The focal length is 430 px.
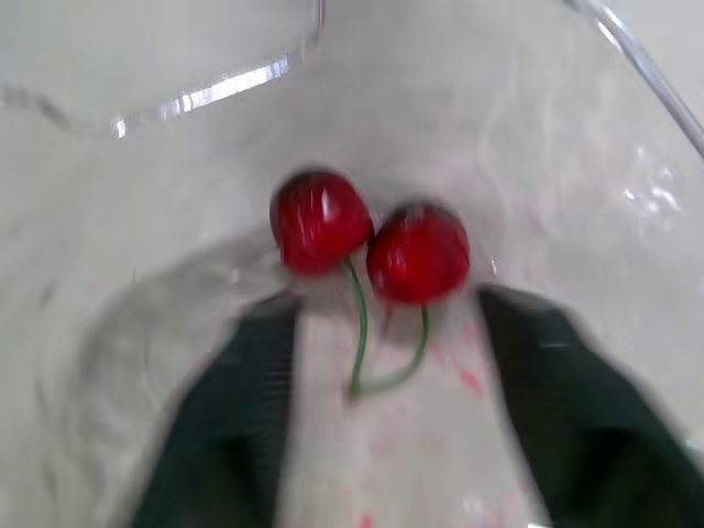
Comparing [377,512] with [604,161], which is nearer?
[377,512]

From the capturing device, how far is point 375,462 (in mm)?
134

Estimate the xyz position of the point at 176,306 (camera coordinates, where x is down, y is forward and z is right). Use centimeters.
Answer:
(1.4, 13.9, -5.6)

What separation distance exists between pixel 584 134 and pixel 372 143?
8.5 cm

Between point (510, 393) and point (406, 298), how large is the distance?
0.049 m

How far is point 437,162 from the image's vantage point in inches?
6.31

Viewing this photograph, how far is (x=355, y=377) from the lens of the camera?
140mm

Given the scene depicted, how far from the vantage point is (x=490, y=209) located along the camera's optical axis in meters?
0.156

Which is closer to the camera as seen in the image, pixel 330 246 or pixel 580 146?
pixel 330 246

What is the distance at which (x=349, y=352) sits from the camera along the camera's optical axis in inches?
5.56

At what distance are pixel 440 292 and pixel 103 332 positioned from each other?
0.106 meters

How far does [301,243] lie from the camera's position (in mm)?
125

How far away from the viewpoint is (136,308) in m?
0.138

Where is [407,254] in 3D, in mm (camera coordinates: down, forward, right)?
(-3, 125, 17)

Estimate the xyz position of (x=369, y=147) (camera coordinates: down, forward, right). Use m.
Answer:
(-0.043, 0.159, 0.007)

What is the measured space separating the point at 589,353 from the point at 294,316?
0.058 meters

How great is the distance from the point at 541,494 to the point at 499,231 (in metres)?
0.096

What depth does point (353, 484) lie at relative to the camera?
0.132m

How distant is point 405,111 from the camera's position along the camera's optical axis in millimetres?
164

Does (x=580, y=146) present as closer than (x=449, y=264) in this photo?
No

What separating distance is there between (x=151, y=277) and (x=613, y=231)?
16.5cm
